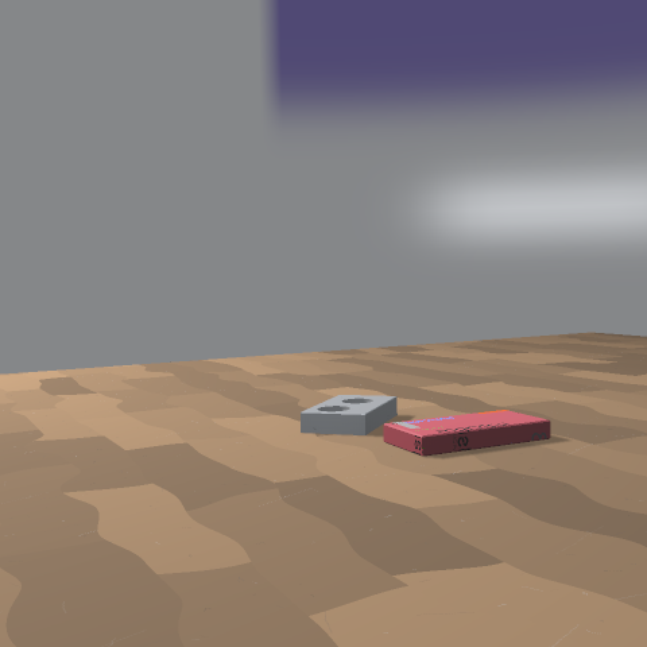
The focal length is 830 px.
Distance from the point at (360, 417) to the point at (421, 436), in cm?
7.2 centimeters
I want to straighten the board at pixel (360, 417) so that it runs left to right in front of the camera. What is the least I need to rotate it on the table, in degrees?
70 degrees
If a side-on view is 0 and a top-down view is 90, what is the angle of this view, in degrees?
4 degrees
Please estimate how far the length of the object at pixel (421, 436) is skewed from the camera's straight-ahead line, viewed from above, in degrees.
66 degrees
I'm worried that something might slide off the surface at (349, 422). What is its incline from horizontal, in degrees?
90 degrees
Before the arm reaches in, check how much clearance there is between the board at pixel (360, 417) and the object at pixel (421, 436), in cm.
2.5 centimeters
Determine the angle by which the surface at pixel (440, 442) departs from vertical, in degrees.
1 degree
